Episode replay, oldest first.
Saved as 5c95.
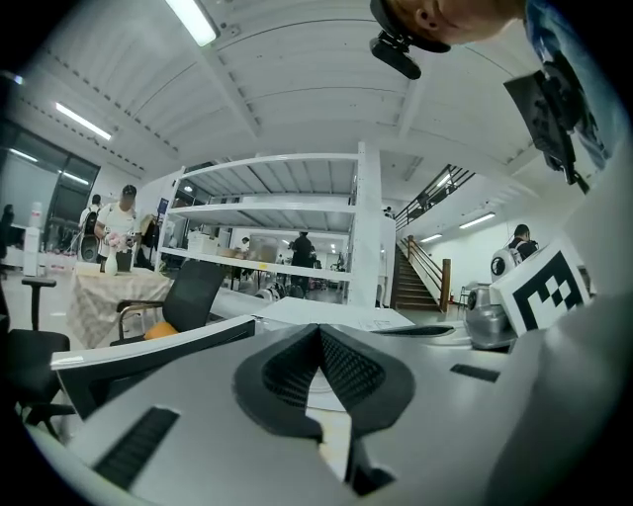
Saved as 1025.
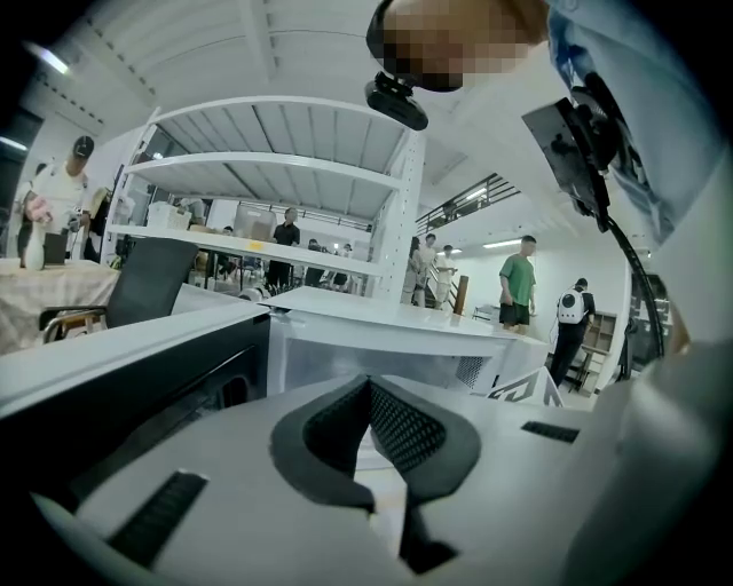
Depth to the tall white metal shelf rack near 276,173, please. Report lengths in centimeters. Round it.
75
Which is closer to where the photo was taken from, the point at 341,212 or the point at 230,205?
point at 341,212
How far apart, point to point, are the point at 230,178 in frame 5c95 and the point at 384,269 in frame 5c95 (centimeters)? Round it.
321
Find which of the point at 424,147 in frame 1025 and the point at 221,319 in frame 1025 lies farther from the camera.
point at 424,147 in frame 1025
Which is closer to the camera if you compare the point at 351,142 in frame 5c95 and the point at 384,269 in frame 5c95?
point at 351,142 in frame 5c95
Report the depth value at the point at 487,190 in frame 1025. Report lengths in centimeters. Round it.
317
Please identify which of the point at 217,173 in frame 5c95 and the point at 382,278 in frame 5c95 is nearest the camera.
point at 217,173 in frame 5c95
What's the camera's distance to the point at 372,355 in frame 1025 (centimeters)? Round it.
44
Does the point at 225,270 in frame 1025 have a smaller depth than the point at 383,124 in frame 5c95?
No
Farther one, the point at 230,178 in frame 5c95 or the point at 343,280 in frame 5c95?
point at 230,178 in frame 5c95
